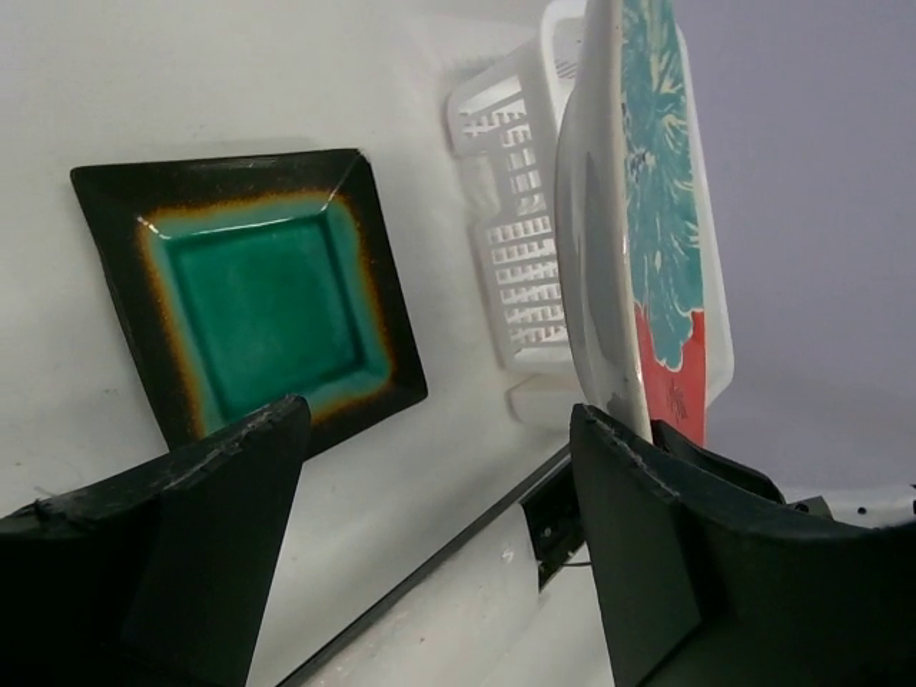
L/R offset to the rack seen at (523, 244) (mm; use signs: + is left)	-64
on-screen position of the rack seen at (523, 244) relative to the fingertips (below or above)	above
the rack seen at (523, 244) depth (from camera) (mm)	528
